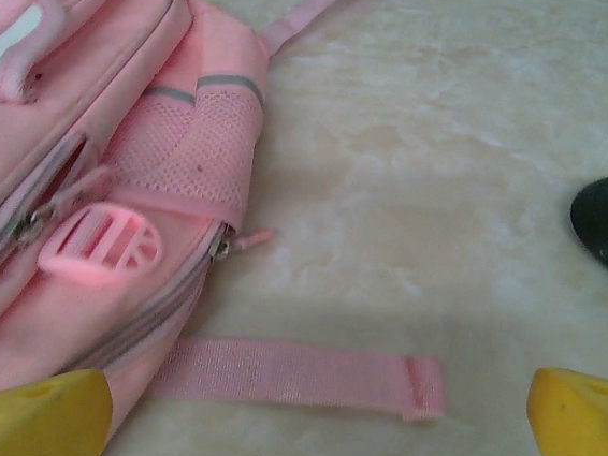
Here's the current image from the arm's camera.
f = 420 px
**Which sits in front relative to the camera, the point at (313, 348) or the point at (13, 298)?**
the point at (13, 298)

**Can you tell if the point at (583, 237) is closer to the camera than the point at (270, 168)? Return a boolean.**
true

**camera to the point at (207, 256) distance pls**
~18.4 centimetres

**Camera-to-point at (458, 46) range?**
~32.9 centimetres

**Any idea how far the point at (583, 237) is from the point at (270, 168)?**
~17.3 centimetres

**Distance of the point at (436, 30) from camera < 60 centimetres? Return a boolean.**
true

